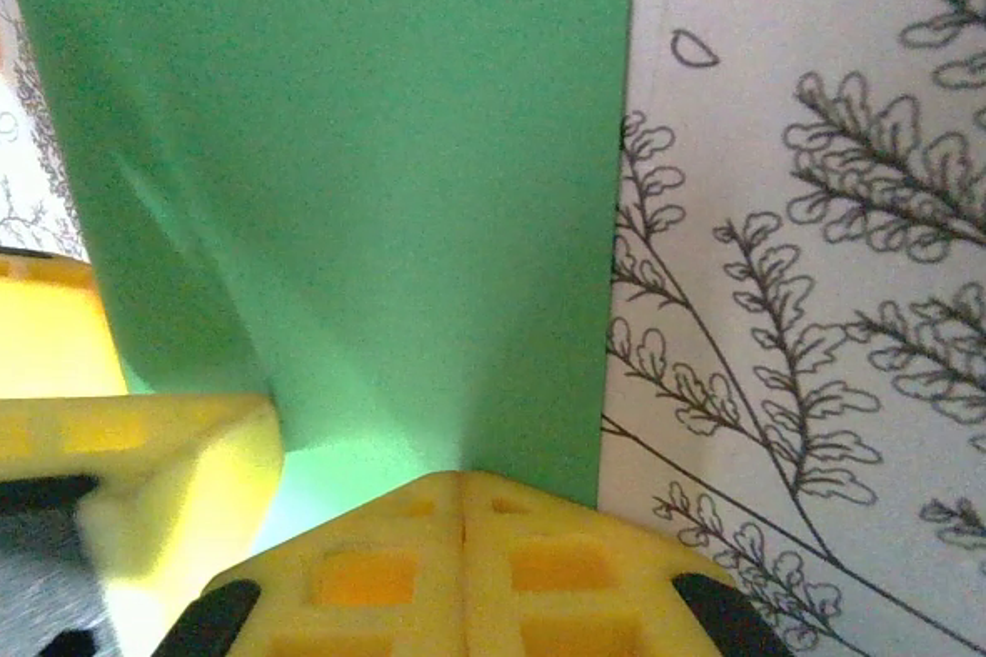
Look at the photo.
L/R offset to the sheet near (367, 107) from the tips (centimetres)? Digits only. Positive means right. -1.2
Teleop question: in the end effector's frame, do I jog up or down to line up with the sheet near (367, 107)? up
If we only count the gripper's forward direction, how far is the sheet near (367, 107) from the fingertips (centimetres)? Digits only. 1.0
